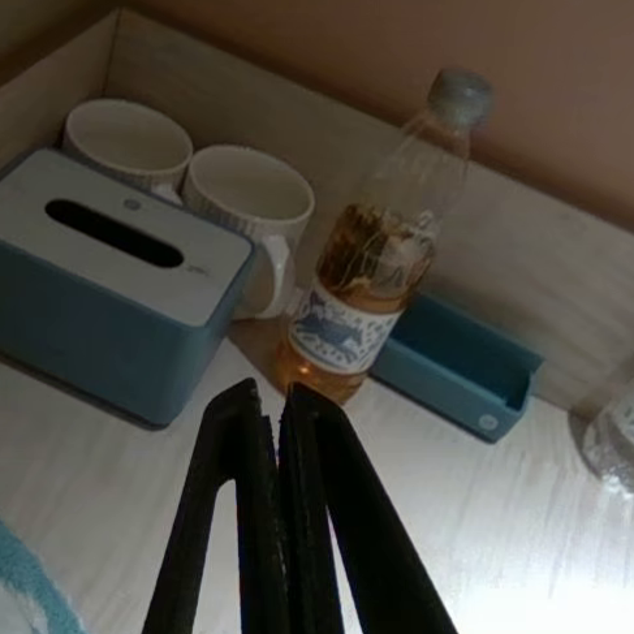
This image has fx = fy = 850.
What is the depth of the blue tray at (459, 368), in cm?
65.3
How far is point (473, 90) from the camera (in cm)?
43.7
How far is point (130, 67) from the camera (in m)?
0.612
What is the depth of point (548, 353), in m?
0.644
